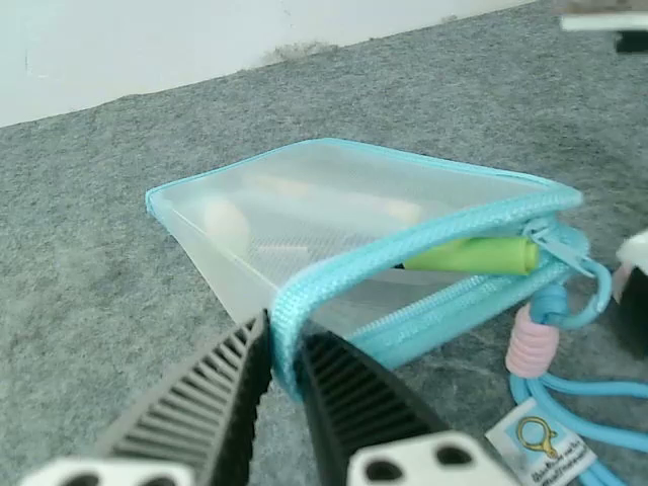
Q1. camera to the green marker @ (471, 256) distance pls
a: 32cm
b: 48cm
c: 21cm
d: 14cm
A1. d: 14cm

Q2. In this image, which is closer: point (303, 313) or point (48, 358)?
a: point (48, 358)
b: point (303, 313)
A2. b: point (303, 313)

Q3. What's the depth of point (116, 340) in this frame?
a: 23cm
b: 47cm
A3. a: 23cm

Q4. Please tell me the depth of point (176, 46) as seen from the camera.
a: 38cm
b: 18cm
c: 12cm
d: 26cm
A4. a: 38cm

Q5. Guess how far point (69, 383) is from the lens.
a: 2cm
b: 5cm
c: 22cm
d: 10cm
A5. c: 22cm

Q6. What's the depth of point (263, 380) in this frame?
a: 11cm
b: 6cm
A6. a: 11cm

